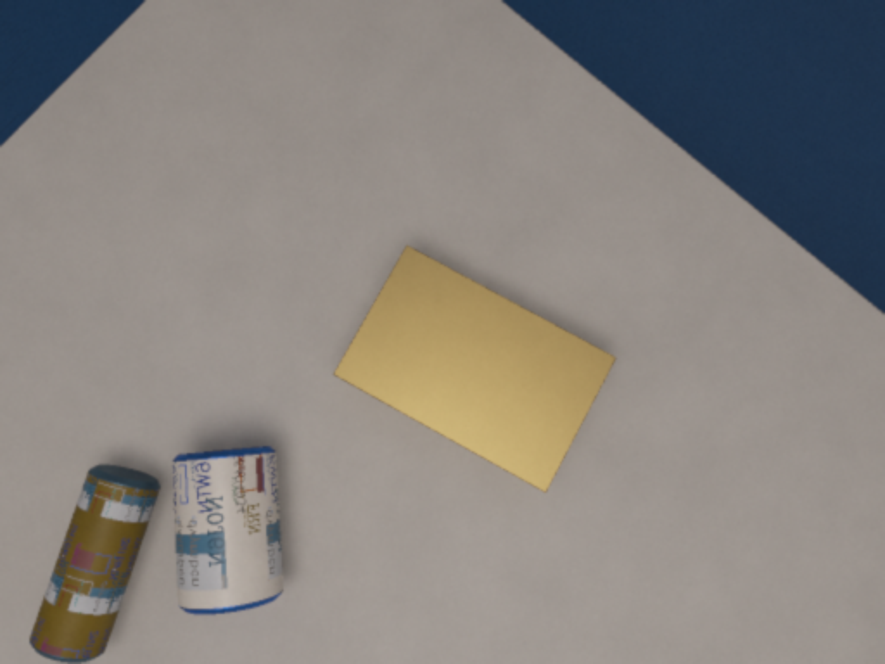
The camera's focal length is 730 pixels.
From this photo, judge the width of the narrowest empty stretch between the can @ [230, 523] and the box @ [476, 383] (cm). about 7.1 cm
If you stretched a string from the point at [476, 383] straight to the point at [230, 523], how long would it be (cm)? about 20.1 cm
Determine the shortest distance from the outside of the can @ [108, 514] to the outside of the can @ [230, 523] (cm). about 1.9 cm
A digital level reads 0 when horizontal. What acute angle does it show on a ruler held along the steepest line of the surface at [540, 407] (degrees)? about 0 degrees
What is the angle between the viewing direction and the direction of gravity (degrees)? about 7 degrees
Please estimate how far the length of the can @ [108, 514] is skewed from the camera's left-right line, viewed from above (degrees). about 73 degrees
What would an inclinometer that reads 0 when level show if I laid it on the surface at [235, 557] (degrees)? about 23 degrees
